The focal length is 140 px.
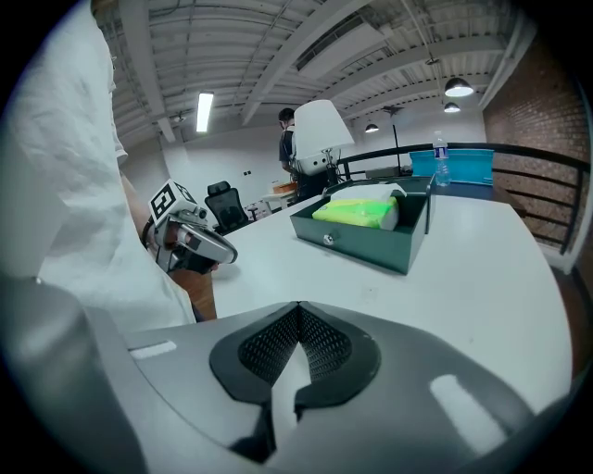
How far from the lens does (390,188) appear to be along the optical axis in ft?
0.664

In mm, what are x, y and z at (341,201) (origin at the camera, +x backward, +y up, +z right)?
(-246, 62, 79)

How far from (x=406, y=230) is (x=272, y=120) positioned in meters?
4.810

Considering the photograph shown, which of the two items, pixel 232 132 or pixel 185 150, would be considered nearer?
pixel 185 150

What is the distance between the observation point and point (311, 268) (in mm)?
208

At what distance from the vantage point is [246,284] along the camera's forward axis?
0.214 metres

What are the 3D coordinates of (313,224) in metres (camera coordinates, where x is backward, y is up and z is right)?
(-0.237, 0.018, 0.026)

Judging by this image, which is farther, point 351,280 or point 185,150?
point 185,150

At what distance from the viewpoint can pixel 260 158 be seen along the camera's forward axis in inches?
141.55

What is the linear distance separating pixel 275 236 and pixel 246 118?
4.034 m

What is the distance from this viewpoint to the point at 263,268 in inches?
9.62

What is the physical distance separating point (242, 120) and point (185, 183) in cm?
227.5

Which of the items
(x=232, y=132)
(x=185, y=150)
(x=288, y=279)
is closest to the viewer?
(x=288, y=279)

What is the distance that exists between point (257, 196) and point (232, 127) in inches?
81.83

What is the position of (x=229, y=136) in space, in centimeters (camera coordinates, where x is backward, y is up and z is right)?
(-304.8, 262.6, -182.9)

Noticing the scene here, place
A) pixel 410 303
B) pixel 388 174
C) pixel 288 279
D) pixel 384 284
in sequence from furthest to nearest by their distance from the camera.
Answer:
pixel 388 174, pixel 288 279, pixel 384 284, pixel 410 303

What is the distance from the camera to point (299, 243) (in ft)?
0.943

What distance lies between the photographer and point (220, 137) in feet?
9.630

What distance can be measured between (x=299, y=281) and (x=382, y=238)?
0.120 m

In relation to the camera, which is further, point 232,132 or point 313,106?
point 232,132

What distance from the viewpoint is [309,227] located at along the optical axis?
251 mm

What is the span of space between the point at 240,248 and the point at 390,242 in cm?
33.9

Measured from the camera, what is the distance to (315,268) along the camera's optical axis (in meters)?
0.203
